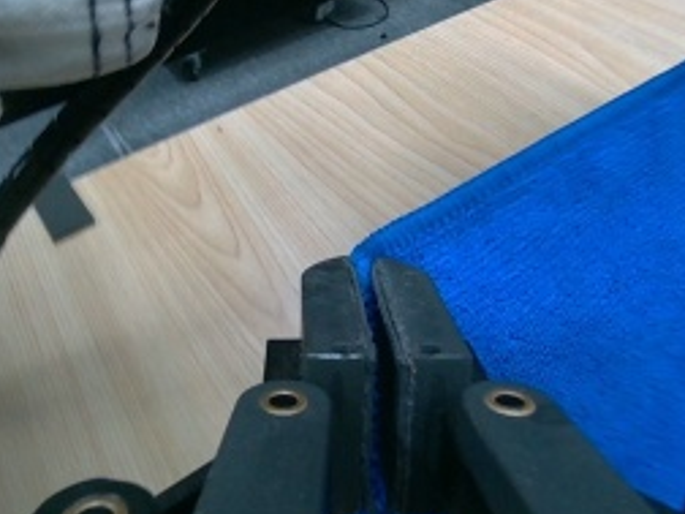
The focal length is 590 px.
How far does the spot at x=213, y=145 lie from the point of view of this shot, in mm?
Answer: 309 millimeters.
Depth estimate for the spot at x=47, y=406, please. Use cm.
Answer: 21.0 centimeters.
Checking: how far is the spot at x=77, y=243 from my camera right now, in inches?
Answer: 10.5 inches.
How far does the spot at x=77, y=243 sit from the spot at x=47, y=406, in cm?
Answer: 8.5 centimeters.
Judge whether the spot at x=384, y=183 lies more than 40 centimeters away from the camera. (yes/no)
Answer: No.
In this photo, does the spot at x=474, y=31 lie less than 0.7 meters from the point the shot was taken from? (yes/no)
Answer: Yes.
